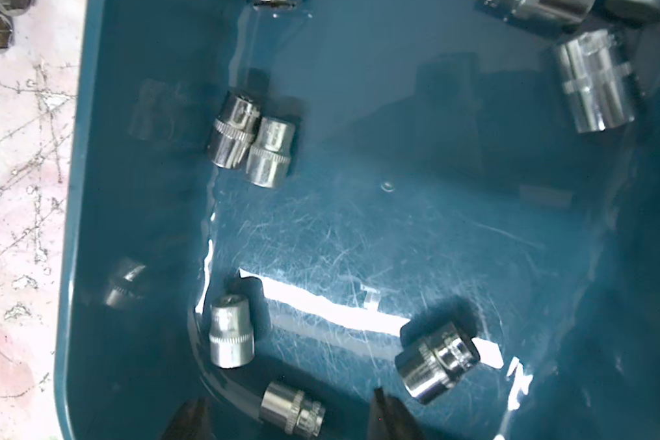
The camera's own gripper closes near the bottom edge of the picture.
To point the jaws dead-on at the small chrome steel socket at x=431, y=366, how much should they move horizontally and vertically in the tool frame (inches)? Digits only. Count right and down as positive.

+2.0, +1.5

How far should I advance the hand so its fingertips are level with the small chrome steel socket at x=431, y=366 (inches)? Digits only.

1.9

